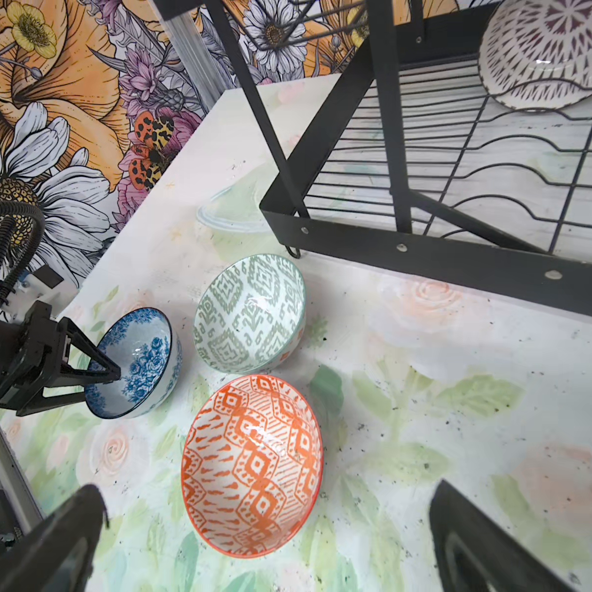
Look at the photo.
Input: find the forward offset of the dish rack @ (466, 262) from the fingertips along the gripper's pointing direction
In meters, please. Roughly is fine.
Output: around 0.16 meters
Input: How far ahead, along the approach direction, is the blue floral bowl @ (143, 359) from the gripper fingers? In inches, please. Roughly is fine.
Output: around 11 inches
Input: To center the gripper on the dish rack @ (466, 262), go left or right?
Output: right
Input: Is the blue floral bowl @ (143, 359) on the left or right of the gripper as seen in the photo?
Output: left
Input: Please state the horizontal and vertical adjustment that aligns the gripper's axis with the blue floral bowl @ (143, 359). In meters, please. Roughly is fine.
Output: left 0.14 meters, down 0.14 meters
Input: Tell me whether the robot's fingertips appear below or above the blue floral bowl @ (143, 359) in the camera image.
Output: below
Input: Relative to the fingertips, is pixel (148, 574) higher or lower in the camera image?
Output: lower
